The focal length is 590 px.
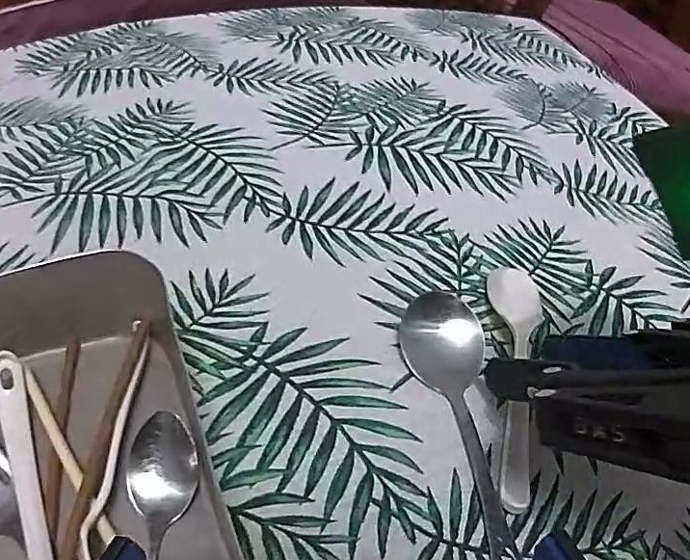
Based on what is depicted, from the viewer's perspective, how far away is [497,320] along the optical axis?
314mm

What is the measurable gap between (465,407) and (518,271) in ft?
0.31

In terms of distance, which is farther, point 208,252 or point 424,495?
point 208,252

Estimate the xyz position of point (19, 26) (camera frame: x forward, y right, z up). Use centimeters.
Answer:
(87.2, -56.3, 47.6)

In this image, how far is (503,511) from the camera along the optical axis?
0.23 meters

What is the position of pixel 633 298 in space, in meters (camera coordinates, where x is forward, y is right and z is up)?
(0.345, 0.182, -0.006)

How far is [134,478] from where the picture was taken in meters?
0.21

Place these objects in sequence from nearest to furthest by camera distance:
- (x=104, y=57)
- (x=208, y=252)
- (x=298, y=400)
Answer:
(x=298, y=400)
(x=208, y=252)
(x=104, y=57)

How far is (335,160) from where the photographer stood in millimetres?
405

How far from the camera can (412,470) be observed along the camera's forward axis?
24.4 cm

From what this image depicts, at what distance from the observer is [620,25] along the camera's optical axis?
115.6cm

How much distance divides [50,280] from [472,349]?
196mm

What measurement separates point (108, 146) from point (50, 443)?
0.796 feet

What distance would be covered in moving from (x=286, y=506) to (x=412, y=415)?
0.07 metres

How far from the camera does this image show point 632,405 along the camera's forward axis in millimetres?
164

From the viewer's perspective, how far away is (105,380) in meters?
0.26

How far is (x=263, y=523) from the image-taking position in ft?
0.72

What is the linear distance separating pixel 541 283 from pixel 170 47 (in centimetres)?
41.1

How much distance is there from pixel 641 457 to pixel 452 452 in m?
0.11

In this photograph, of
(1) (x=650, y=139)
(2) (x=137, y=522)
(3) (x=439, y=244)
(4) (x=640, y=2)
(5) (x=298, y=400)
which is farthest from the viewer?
(4) (x=640, y=2)

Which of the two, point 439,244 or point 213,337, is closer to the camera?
point 213,337

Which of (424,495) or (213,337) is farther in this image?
(213,337)

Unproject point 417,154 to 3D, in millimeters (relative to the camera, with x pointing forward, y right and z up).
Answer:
(423, 52, 92)
